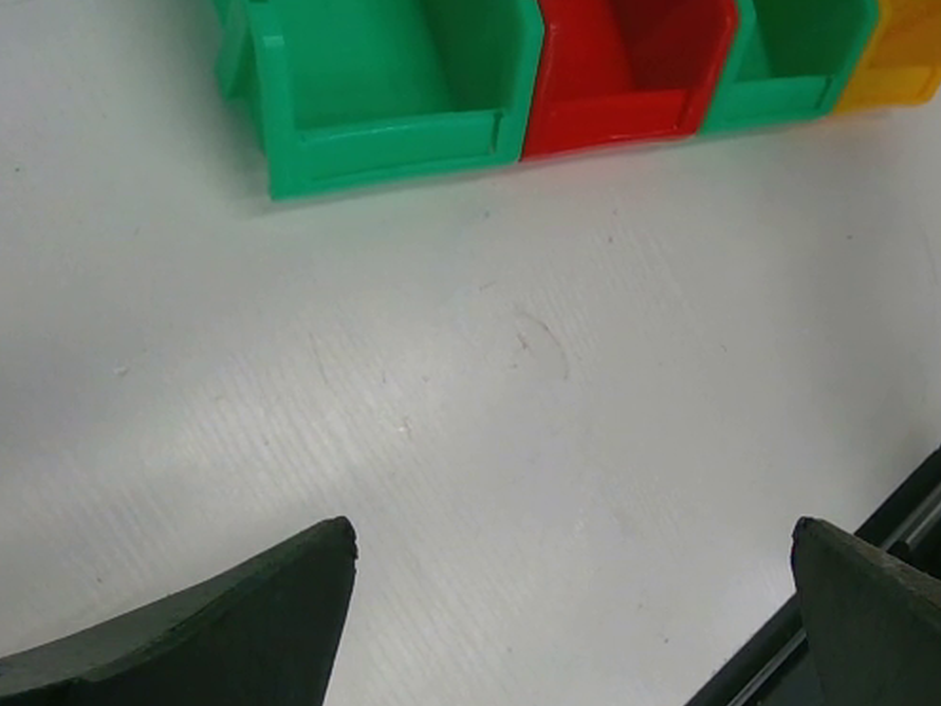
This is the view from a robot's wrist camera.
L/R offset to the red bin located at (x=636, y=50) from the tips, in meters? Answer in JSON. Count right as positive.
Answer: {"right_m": 0.033}
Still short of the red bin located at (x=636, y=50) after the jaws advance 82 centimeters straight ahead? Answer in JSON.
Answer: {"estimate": false}
